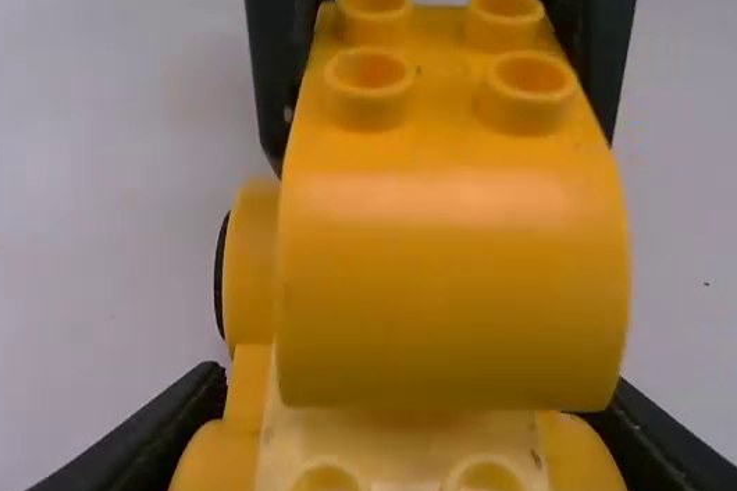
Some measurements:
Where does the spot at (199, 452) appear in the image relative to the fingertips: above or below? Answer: In the image, the spot at (199, 452) is below the fingertips.
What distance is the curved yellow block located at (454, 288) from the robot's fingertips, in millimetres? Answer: The fingertips are 51 millimetres from the curved yellow block located at (454, 288).
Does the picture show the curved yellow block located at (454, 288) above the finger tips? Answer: Yes.
